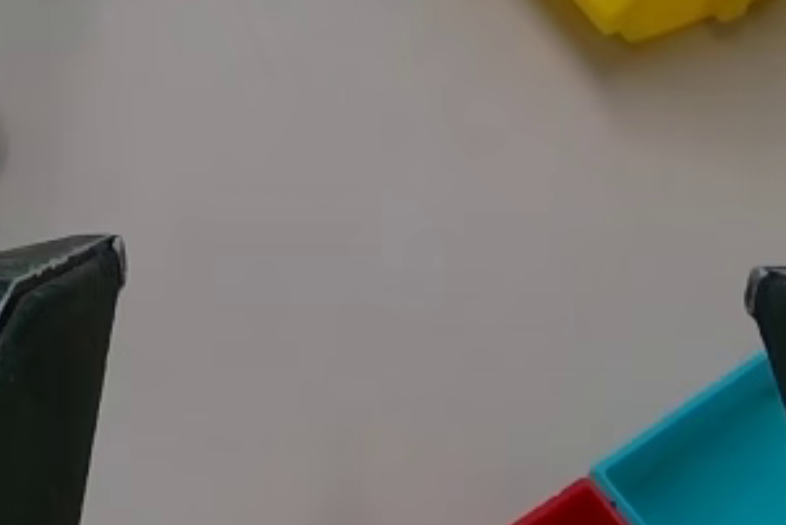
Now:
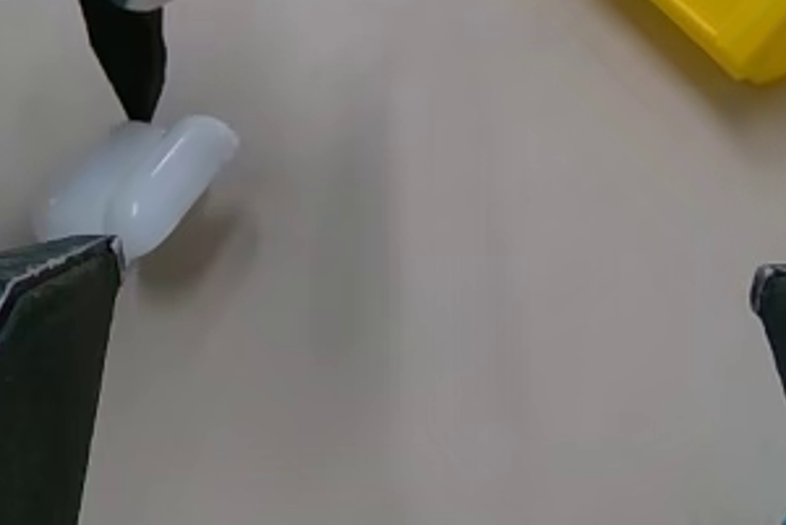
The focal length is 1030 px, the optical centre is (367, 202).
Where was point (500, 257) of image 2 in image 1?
[352, 199]
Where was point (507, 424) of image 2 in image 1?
[341, 366]
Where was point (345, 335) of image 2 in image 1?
[186, 270]
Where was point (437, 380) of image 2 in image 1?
[274, 319]
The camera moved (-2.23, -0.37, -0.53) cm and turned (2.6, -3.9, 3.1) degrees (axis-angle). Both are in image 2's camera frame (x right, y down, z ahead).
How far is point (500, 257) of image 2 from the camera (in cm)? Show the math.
Same point in image 1: (352, 199)
Lens distortion: small
With the camera's turn undone = (352, 199) rotated by (-2.6, 3.9, -3.1) degrees = (423, 245)
Shift in x = 423 - 500 = -77 px
Pixels from centre = 423 - 367 = 56 px
Depth = (focal length * move right - pixels from centre * move ahead) / shift = (1030 * (-2.23) - 56 * (-0.53)) / (-77) = (-2296.9 - (-29.68)) / (-77) = -2267.22 / (-77) = 29.4 cm
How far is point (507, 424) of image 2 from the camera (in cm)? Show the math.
Same point in image 1: (341, 366)
Lens distortion: small
With the camera's turn undone = (341, 366) rotated by (-2.6, 3.9, -3.1) degrees = (421, 414)
Shift in x = 421 - 507 = -86 px
Pixels from centre = 421 - 367 = 54 px
Depth = (focal length * move right - pixels from centre * move ahead) / shift = (1030 * (-2.23) - 54 * (-0.53)) / (-86) = (-2296.9 - (-28.62)) / (-86) = -2268.28 / (-86) = 26.4 cm
